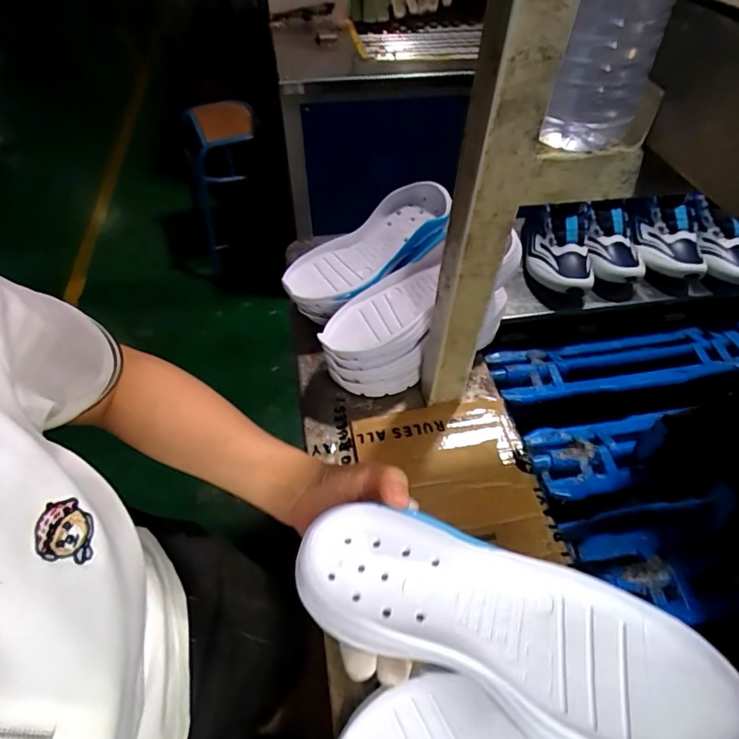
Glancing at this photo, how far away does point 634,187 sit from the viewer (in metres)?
0.363

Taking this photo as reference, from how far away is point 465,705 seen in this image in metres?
0.330

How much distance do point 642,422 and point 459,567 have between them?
44.4 cm

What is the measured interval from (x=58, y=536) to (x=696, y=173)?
1.397ft

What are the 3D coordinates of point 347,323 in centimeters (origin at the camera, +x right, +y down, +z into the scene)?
(-2.6, -5.3, 54.3)

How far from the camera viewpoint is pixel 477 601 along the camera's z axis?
27.5cm

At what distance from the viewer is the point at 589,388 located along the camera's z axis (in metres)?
0.652

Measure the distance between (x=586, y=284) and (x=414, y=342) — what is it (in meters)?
0.296

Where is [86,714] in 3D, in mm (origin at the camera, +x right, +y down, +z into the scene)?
(-131, 161, 219)

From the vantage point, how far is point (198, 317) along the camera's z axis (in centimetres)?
184.7

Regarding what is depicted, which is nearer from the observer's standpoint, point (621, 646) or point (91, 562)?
point (91, 562)

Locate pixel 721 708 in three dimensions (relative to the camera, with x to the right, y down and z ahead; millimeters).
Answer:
(172, 166, 231)

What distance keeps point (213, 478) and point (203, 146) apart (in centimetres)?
151.3

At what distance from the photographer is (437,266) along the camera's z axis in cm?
53.8

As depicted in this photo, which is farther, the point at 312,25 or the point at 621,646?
the point at 312,25

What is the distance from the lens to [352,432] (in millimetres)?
527

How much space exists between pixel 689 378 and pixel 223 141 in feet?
4.912

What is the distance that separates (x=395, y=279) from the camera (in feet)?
1.829

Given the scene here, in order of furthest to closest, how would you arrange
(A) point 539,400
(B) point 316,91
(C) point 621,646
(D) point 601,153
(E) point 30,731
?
(B) point 316,91 → (A) point 539,400 → (D) point 601,153 → (C) point 621,646 → (E) point 30,731

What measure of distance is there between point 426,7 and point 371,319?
163.1 cm

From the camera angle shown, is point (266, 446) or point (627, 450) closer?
point (266, 446)

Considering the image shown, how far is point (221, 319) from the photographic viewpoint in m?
1.779

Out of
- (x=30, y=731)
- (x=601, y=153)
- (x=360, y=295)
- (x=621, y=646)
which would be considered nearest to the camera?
(x=30, y=731)
